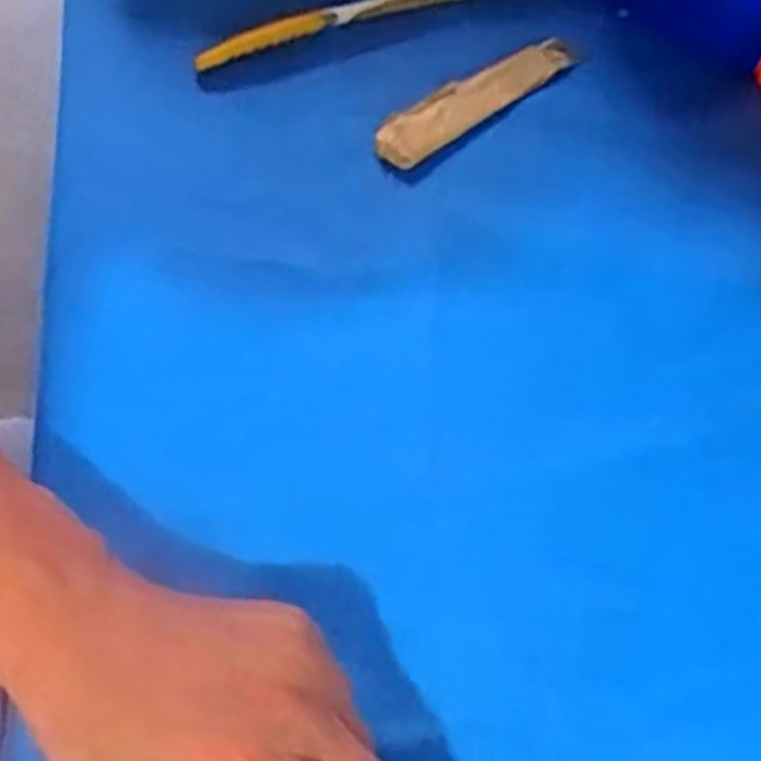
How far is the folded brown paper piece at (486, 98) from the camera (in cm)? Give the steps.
Edges: (377, 156), (564, 44)
Real size: about 9.7 cm
Size in the image = sqrt((564 - 377)^2 + (156 - 44)^2) = 218 px
Focal length: about 960 px
Depth = focal length * real size / size in the image = 960 * 9.7 / 218 = 42.7 cm
